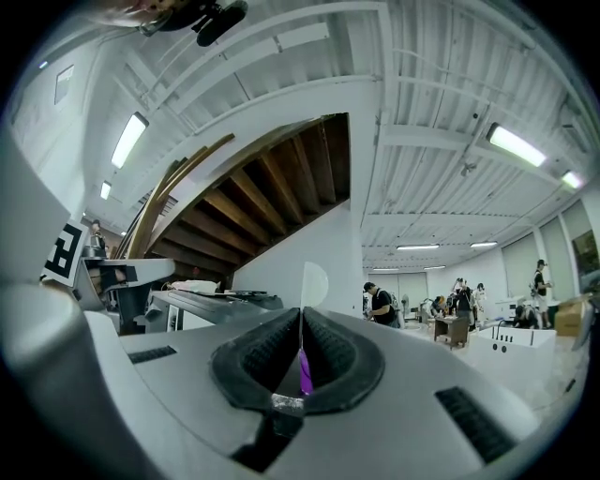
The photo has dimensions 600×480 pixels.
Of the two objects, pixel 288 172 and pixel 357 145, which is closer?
pixel 357 145

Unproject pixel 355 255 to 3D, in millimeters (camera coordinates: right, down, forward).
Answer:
(763, 235, 1937)

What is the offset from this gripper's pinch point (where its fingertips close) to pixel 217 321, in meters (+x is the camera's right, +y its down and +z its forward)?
(-0.405, 0.349, 0.468)

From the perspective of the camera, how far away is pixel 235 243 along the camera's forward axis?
64.73 inches

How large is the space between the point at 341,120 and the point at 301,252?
1605 mm

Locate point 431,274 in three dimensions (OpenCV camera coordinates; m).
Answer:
(4.884, 1.332, 4.153)

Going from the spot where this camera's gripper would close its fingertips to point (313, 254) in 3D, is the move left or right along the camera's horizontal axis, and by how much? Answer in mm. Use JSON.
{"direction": "right", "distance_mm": 163}

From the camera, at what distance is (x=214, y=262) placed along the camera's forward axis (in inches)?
70.74

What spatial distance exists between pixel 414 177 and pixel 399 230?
1680 mm

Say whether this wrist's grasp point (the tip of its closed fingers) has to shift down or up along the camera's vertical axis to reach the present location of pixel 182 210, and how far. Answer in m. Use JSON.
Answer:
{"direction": "up", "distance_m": 0.281}

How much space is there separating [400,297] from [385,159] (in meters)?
4.947

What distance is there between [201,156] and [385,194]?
243.2 centimetres

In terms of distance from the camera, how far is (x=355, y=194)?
1.701 m

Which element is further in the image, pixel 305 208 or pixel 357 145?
pixel 305 208

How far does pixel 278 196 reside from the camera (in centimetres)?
143.0

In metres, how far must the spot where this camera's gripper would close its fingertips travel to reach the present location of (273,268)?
1.951

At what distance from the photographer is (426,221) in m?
2.385

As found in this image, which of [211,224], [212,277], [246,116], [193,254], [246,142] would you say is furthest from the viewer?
[212,277]

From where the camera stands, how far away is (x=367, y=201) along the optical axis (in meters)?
1.806

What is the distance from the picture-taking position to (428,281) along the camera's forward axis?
4112mm

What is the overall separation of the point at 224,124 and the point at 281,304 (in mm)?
1880

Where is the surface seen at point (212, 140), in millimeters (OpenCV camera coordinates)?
(-849, -934, 1041)

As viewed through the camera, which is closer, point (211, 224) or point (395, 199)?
point (211, 224)

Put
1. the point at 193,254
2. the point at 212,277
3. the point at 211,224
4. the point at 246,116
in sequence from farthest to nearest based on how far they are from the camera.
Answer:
the point at 212,277, the point at 193,254, the point at 211,224, the point at 246,116

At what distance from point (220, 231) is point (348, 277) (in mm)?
1654

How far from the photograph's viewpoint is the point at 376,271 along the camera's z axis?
4.714 meters

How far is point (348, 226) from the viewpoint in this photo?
77.37 inches
